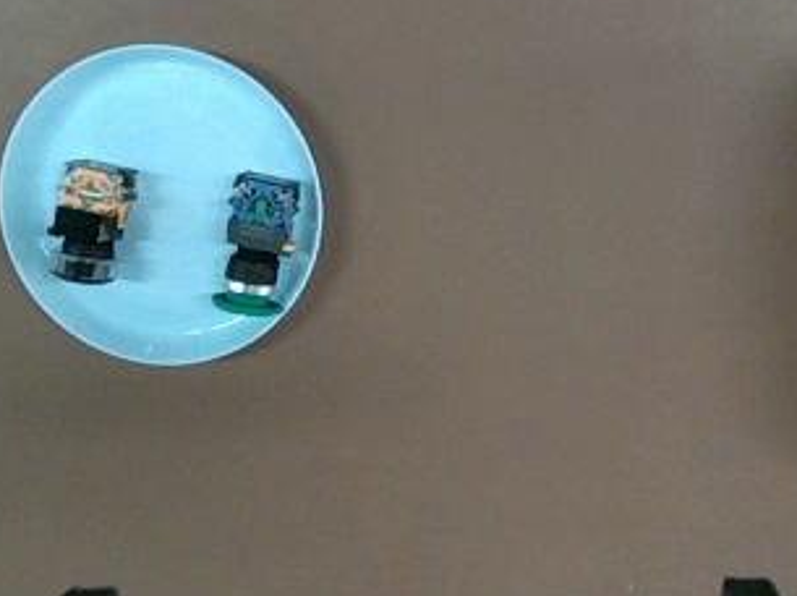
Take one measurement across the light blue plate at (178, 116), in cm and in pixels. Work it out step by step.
Physical span ~ 18.3 cm
Edge pixels: (50, 314), (270, 95)
Span in the image = sqrt((270 - 50)**2 + (314 - 95)**2) = 310 px
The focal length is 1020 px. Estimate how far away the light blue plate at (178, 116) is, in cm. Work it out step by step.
Distance from the camera = focal length * physical span / span in the image = 1020 * 18.3 / 310 = 60.2 cm
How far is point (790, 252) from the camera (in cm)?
59.2
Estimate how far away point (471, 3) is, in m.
0.569
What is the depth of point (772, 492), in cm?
61.8
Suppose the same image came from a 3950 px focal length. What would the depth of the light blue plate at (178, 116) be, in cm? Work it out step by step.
Distance from the camera = focal length * physical span / span in the image = 3950 * 18.3 / 310 = 233.2 cm
